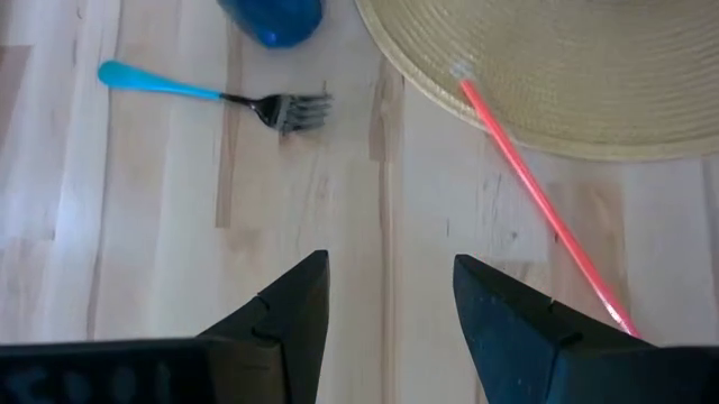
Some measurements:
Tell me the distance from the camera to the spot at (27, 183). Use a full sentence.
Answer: Along the camera's viewing axis, the spot at (27, 183) is 28.3 cm out.
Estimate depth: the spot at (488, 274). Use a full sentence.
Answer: The camera sees the spot at (488, 274) at a depth of 9.0 cm.
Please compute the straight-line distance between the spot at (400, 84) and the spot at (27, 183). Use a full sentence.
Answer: A straight line from the spot at (400, 84) to the spot at (27, 183) would be 29.9 cm long.
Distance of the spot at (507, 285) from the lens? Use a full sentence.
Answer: From the viewpoint of this photo, the spot at (507, 285) is 8.3 cm away.
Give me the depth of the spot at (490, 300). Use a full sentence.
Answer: The distance between the camera and the spot at (490, 300) comes out to 8.2 cm.
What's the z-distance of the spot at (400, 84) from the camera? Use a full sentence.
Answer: The estimated depth of the spot at (400, 84) from the camera is 24.7 cm.
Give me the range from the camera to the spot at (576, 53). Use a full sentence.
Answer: The scene depth at the spot at (576, 53) is 22.9 cm.
